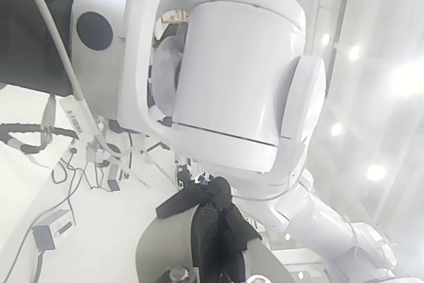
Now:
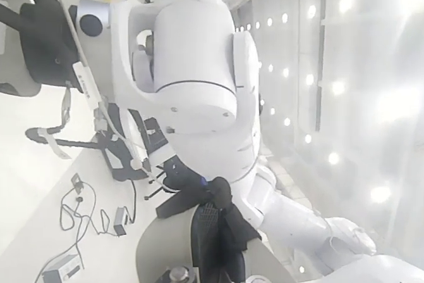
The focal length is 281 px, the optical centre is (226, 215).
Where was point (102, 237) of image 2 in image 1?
[95, 192]
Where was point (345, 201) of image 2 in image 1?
[341, 175]
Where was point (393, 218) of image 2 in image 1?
[385, 198]
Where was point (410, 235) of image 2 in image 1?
[399, 217]
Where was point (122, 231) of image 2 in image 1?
[116, 186]
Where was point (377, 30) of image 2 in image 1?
out of view
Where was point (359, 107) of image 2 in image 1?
[373, 79]
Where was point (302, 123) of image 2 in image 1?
hidden
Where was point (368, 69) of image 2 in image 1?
[389, 37]
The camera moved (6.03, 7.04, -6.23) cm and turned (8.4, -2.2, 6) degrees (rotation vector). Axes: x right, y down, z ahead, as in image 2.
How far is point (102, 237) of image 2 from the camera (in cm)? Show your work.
Match in image 1: (95, 192)
Lens distortion: small
Corrected for the turn = (95, 192) rotated by (-8.4, 2.2, -6) degrees = (108, 246)
Disparity in y = 246 - 237 = 9 px, too small to triangulate
Depth by eye ~ 218.0 cm
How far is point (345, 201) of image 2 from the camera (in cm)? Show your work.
Match in image 1: (341, 175)
Lens distortion: small
Corrected for the turn = (341, 175) rotated by (-8.4, 2.2, -6) degrees = (349, 204)
Disparity in x = 349 - 345 = 4 px, too small to triangulate
Depth by eye ~ 532.7 cm
